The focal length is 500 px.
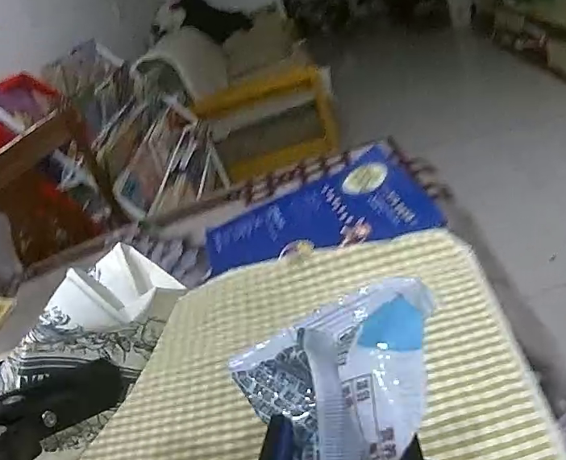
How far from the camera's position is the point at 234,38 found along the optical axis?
3270mm

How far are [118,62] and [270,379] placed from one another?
1934 mm

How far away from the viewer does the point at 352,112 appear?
3.054m

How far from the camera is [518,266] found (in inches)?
57.45

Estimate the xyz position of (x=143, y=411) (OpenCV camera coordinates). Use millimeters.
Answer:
(-130, 160, 417)

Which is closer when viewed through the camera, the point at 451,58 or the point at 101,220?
the point at 101,220

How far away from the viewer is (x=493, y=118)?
244.7 cm

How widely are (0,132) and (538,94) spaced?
267.3 centimetres

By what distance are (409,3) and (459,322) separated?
506.6 cm

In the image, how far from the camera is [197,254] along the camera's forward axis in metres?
0.627

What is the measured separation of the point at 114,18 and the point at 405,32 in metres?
3.155

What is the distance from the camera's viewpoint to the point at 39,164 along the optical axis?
1.038 m

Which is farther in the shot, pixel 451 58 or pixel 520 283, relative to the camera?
pixel 451 58

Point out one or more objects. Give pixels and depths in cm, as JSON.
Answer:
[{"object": "cup", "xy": [87, 315], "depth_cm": 18.5}]

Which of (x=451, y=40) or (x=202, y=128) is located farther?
(x=451, y=40)

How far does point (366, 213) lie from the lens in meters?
0.551

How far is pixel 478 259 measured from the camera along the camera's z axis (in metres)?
0.452

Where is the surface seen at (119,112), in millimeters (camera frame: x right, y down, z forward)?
(-557, -410, 1600)
